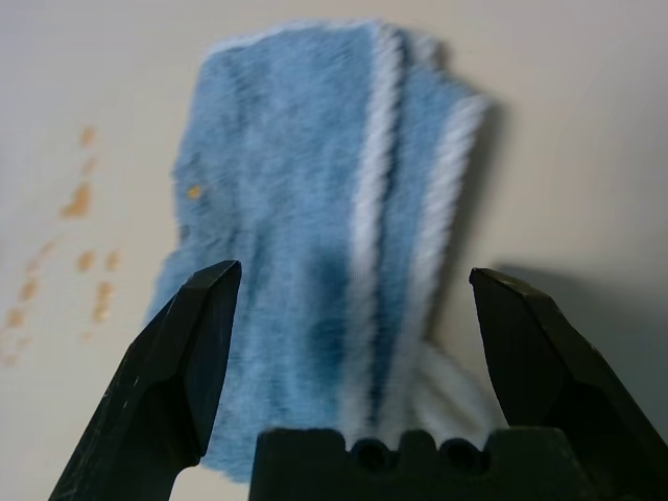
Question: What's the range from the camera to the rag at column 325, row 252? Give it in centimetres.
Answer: Its depth is about 14.1 cm.

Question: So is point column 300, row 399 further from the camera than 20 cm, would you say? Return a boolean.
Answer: False

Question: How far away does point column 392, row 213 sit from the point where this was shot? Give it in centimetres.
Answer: It's about 13.2 cm away.

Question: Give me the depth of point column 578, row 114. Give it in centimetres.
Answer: Point column 578, row 114 sits about 11.9 cm away.

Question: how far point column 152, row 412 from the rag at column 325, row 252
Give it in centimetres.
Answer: They're about 8.0 cm apart.

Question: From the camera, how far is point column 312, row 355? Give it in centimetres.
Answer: Somewhere near 13.9 cm.

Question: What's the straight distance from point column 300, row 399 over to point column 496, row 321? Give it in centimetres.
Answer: It comes to 7.2 cm.

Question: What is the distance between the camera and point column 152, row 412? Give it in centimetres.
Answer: I'd estimate 7.2 cm.

